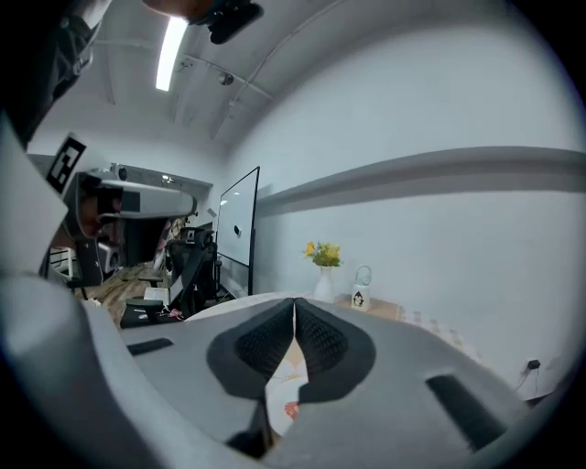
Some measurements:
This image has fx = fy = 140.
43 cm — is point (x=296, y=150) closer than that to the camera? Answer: No
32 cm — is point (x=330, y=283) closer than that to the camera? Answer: No
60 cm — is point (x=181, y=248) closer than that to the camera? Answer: No
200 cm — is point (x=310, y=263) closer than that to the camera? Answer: Yes
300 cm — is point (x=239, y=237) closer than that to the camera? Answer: Yes
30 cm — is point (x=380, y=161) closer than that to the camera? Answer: No
